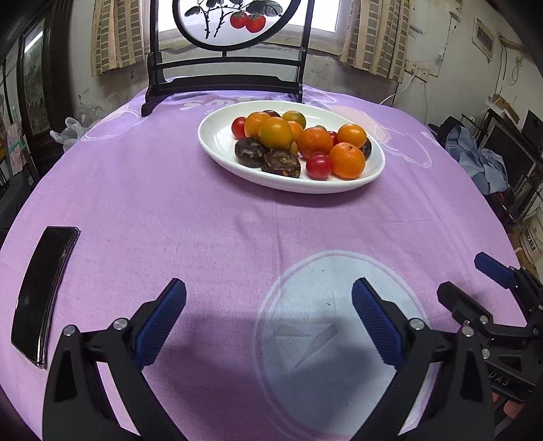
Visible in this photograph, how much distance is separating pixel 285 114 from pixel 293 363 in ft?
1.01

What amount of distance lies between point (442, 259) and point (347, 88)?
1078 millimetres

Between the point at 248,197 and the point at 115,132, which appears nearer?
the point at 248,197

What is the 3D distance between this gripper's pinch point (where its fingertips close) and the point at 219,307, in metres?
0.04

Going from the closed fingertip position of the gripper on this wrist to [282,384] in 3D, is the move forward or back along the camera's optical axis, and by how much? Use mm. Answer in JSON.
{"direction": "back", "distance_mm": 24}

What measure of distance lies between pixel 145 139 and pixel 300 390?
0.37 meters

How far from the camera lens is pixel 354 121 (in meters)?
0.38

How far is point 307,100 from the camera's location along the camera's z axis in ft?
1.46

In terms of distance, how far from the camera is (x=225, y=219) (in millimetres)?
190

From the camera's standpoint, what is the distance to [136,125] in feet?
1.02

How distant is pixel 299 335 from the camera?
0.13 meters

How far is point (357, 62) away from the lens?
635 mm

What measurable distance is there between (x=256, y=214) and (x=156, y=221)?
9.7 centimetres

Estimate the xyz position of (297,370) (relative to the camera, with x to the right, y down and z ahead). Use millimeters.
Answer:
(20, 98, 113)

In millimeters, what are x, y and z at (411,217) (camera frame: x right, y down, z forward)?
(183, -7, 221)

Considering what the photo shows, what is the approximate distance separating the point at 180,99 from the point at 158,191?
14.00 inches

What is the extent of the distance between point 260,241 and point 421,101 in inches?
54.83

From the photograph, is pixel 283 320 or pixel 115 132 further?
pixel 115 132

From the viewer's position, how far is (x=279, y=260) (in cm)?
16.9

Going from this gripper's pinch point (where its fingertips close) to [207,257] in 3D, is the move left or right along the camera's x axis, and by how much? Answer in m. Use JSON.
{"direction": "left", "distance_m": 0.049}

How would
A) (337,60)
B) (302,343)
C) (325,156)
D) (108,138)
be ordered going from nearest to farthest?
(302,343) → (325,156) → (108,138) → (337,60)

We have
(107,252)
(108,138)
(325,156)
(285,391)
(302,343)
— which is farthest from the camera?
(108,138)

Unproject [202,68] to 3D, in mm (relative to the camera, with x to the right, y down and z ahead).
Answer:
(-340, -799, 815)

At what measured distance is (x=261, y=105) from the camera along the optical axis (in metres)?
0.33

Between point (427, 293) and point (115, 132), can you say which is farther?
point (115, 132)

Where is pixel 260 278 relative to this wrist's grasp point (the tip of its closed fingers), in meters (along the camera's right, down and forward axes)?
(-0.006, 0.008, 0.027)

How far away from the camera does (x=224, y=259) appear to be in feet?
0.54
